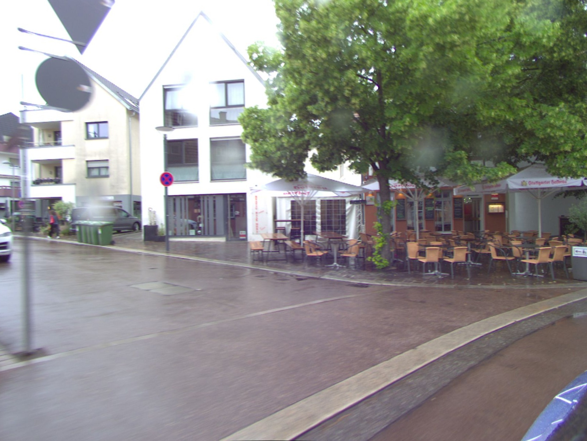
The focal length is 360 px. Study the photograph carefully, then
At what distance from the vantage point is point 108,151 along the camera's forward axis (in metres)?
26.6

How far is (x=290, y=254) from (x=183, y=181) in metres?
8.37

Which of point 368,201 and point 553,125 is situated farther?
point 368,201

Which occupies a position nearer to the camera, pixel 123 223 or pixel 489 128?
pixel 489 128

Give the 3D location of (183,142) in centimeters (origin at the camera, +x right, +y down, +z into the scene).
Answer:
(-653, -444, 2121)

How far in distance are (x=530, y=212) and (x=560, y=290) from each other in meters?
18.0

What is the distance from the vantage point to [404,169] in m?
10.1

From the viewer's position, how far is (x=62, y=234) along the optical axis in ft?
72.8

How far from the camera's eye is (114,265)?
34.0ft

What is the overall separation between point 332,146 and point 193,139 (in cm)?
1269

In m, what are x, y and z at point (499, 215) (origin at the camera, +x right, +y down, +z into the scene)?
(9.47, -0.21, 17.31)

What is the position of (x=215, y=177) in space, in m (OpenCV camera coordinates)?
(-4.05, -2.15, 18.63)

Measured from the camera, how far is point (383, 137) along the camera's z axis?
9.58 meters

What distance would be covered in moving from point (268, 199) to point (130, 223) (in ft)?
37.7

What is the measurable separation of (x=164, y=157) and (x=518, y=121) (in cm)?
1549

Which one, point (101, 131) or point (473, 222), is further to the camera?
point (101, 131)

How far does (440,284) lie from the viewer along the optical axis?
9.45m

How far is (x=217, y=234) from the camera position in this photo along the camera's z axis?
1855 centimetres

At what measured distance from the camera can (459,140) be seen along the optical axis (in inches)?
376

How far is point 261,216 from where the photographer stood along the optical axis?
1826cm

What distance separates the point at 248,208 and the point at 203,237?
2.79 meters

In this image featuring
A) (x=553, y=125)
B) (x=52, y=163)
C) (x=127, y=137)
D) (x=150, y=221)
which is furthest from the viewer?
(x=52, y=163)

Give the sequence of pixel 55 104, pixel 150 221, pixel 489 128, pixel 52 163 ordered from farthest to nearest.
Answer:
pixel 52 163, pixel 150 221, pixel 489 128, pixel 55 104
